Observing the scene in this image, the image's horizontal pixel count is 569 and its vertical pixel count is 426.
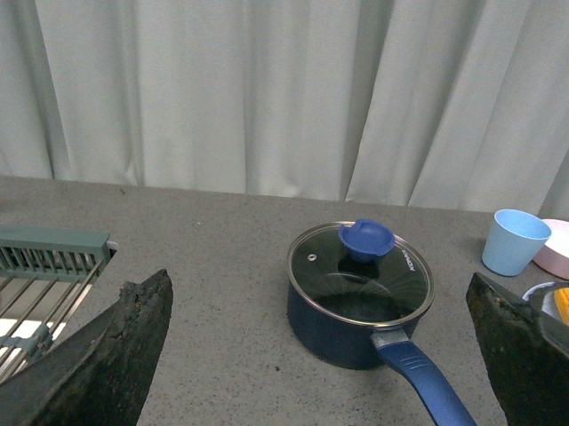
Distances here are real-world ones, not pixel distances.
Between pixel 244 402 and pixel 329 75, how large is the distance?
48.3 centimetres

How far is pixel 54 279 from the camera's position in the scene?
582mm

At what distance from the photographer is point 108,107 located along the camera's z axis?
0.63 metres

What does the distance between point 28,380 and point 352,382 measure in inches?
14.90

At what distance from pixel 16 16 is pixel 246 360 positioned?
65.0cm

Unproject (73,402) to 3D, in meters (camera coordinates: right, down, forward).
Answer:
(-0.036, 0.032, 0.060)

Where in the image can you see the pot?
(356, 306)

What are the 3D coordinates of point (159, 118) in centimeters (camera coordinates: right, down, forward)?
(-22.6, -18.1, 64.1)

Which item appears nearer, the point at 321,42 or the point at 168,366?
the point at 168,366

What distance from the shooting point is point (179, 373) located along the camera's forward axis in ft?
1.25

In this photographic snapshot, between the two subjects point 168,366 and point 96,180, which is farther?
point 96,180

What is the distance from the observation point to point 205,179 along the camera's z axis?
27.71 inches

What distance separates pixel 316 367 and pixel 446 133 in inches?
17.93

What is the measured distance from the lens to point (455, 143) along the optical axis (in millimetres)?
627

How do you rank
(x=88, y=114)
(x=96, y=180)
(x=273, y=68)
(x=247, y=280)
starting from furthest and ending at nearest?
1. (x=96, y=180)
2. (x=88, y=114)
3. (x=273, y=68)
4. (x=247, y=280)

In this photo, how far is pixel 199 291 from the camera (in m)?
0.48

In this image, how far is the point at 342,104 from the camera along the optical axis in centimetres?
59.9

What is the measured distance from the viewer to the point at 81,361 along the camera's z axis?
0.07 m

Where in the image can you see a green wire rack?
[40, 276]
